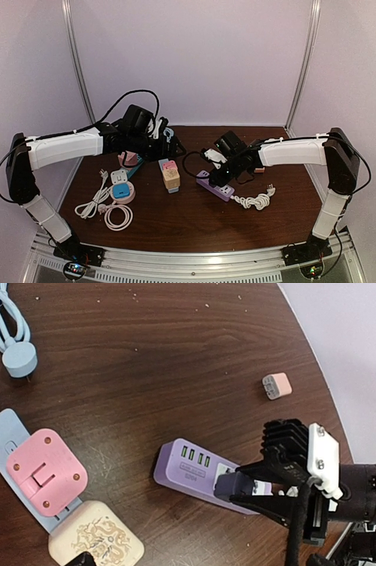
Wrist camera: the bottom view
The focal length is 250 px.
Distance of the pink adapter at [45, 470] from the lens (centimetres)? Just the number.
18.6
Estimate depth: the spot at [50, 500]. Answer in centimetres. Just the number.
18.2
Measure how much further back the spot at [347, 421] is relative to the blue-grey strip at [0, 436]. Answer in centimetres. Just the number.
41.1
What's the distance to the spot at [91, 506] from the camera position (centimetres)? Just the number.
16.4
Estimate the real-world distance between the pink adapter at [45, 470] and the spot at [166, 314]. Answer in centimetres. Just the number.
28.4
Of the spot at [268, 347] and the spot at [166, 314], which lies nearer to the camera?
spot at [166, 314]
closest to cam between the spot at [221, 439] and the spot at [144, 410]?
spot at [144, 410]
